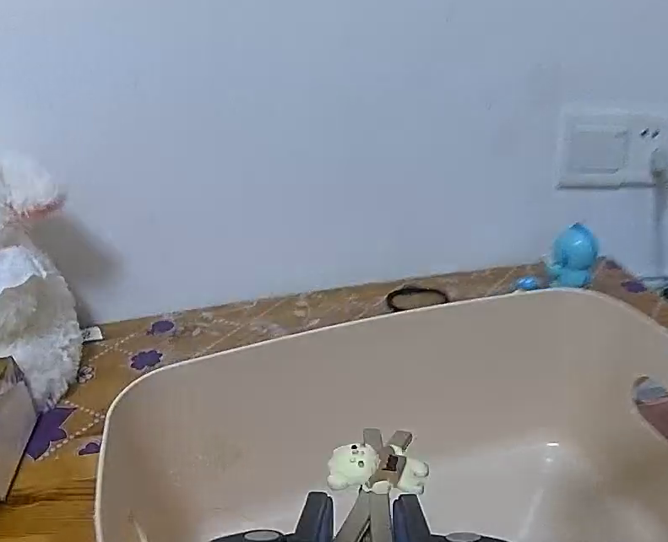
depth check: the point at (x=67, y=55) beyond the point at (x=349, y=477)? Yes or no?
Yes

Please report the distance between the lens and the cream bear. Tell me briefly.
Its depth is about 154 millimeters.

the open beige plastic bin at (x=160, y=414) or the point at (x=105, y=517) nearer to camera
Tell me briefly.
The point at (x=105, y=517) is nearer.

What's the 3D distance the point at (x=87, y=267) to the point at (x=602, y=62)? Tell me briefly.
Straight line: 570 millimeters.

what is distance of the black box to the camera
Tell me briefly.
I can't answer that: there isn't a black box in the photo.

